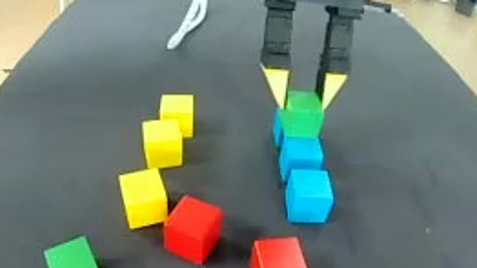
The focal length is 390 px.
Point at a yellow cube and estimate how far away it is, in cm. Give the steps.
Location: (142, 188)
Edge pixels: (138, 172), (150, 224)
Span in pixels = √((150 - 138)² + (224 - 172)²) = 53 px
Real span ≈ 3.8 cm
Depth = focal length × real span / span in pixels = 390 × 3.8 / 53 = 28.0 cm
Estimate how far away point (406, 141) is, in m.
0.409
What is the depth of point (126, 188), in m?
0.262
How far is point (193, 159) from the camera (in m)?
0.339
